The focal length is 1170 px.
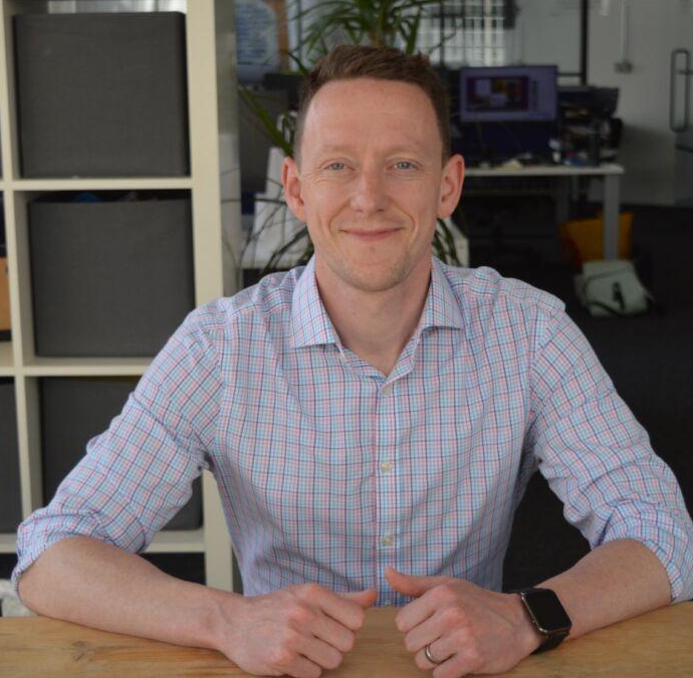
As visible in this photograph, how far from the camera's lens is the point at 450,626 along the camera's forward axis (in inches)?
46.7

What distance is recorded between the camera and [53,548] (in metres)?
1.42

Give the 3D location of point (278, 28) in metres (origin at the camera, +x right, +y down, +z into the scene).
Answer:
(-0.60, -2.77, 10.45)

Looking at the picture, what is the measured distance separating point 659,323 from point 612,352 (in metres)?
0.75

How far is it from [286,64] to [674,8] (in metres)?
3.70

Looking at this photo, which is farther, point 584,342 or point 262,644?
point 584,342

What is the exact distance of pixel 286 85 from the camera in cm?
674

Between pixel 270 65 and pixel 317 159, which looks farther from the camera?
pixel 270 65

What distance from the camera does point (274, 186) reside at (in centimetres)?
527

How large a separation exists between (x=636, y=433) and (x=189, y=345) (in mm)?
619

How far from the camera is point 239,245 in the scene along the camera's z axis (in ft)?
9.43

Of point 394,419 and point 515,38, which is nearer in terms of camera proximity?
point 394,419

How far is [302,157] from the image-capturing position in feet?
5.31

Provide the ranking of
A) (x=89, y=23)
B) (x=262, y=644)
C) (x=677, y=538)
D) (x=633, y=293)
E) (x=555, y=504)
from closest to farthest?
(x=262, y=644), (x=677, y=538), (x=89, y=23), (x=555, y=504), (x=633, y=293)

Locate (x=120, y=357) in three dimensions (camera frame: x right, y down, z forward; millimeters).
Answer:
(-521, 42, 2699)

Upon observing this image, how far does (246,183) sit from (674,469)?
272 centimetres

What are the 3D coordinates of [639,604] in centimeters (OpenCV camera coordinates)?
(34, 30, 134)

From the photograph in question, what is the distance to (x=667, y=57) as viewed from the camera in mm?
11094

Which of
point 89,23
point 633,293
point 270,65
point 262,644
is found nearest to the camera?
point 262,644

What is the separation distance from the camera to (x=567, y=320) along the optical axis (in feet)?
5.52

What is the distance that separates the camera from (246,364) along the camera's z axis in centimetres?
162

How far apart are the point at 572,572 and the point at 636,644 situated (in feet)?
0.49

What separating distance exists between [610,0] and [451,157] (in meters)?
9.97
